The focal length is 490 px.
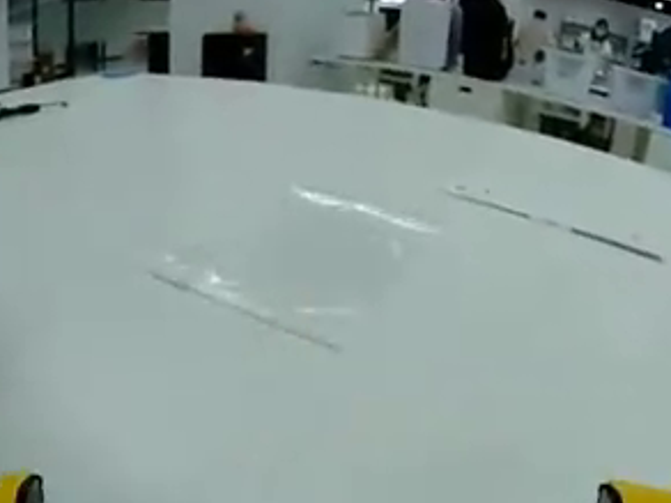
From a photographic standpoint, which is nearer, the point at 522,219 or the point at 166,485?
the point at 166,485

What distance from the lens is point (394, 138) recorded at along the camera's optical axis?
840 millimetres

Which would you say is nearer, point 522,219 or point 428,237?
point 428,237

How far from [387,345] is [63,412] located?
200 millimetres

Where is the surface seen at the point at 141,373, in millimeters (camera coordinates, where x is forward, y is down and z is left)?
(261, 71, 112)

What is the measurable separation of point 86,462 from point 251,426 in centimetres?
8.7

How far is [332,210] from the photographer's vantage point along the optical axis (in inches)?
20.00

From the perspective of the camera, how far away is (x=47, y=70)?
4.582 metres

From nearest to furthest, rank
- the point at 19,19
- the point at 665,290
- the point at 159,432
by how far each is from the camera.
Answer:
the point at 159,432
the point at 665,290
the point at 19,19

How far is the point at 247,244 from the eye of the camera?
0.419m

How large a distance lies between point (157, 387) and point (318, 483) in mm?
107

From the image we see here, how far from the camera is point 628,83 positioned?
2139mm

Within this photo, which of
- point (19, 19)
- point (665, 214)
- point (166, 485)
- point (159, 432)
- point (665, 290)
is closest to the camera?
point (166, 485)

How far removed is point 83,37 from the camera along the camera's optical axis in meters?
4.729

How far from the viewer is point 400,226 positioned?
0.484 m

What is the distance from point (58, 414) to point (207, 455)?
0.287ft

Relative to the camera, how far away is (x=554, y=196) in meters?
0.634

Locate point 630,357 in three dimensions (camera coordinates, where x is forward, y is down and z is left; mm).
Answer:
(308, 78, -219)

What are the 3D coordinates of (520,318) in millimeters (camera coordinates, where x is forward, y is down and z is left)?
(348, 51, -140)

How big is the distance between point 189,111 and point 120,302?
28.00 inches

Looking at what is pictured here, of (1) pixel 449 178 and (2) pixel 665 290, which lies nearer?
(2) pixel 665 290

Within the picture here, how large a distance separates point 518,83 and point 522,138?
1579mm

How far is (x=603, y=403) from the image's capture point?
264 mm
